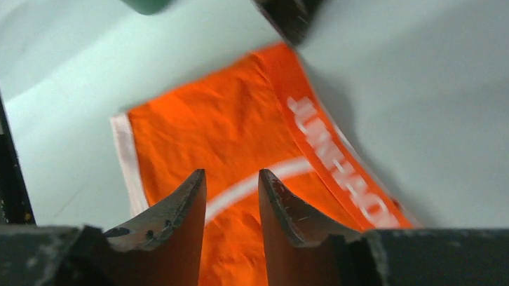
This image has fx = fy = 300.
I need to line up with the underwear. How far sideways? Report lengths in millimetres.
10 mm right, more or less.

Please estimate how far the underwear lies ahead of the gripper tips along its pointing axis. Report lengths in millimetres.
I'd say 94 mm.

